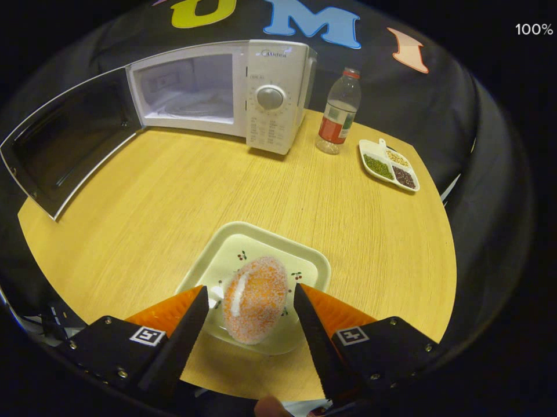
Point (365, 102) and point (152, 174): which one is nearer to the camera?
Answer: Point (152, 174).
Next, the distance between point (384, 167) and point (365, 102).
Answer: Approximately 33.9 centimeters.
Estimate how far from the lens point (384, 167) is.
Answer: Approximately 34.7 centimeters.
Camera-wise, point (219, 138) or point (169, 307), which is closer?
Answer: Point (169, 307).
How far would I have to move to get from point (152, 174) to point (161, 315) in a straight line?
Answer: Approximately 29.2 centimeters.
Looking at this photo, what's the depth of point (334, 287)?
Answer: Approximately 19.8 centimeters.
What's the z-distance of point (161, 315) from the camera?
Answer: Approximately 8.0 centimeters.
